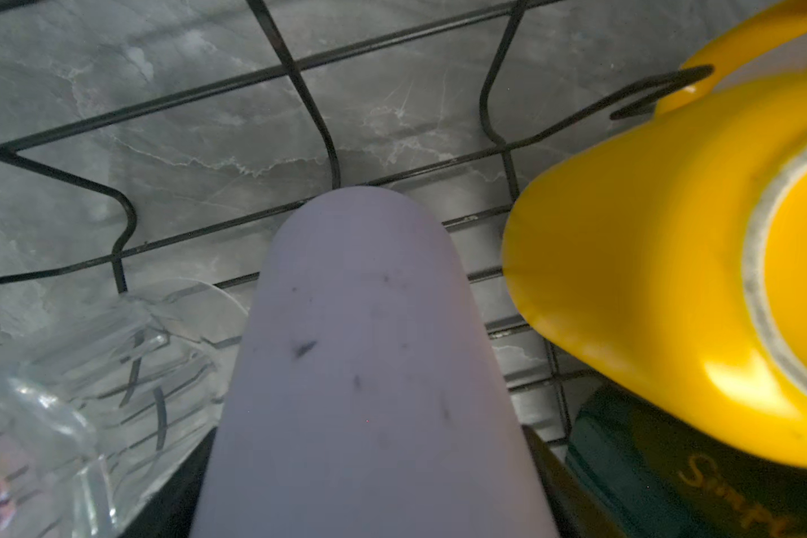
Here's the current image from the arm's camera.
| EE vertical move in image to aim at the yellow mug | up |
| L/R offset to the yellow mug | 2.6 in to the right |
